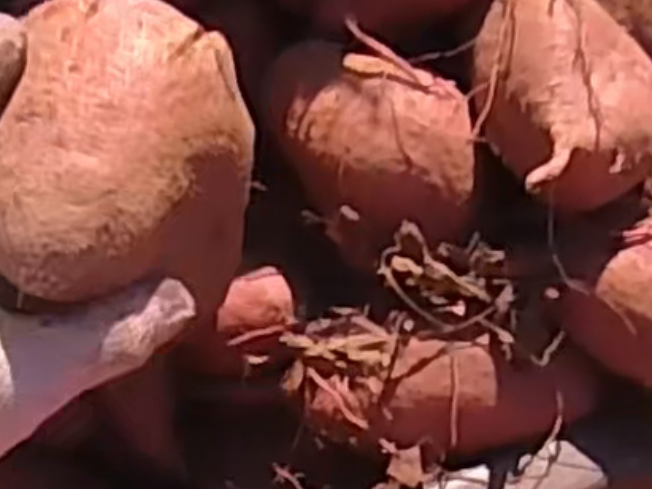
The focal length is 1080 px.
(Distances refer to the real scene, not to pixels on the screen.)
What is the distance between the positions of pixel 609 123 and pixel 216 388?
190 millimetres

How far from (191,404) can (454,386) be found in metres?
0.118

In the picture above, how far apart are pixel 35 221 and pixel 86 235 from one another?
0.015 metres

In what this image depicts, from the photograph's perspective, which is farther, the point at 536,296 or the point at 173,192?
the point at 536,296

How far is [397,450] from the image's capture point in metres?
0.411

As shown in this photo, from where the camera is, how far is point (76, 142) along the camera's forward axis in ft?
1.043

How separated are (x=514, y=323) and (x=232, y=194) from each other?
0.117 meters

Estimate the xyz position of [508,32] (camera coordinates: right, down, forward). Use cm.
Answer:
(6.9, -7.9, 42.2)

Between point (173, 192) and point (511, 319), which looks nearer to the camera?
point (173, 192)

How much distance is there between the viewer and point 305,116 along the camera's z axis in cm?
43.7

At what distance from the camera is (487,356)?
408mm

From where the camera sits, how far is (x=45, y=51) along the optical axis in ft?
1.114

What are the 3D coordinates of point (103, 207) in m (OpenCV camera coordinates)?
(-0.064, -0.010, 0.313)

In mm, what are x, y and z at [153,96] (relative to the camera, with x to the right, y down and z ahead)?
(-53, -44, 332)

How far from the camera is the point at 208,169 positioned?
13.86 inches

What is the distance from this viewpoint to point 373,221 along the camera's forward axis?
422mm

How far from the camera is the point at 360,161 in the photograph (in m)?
0.421

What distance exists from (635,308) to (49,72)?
0.221 meters

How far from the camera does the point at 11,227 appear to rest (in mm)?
308

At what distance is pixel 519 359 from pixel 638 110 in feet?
0.329
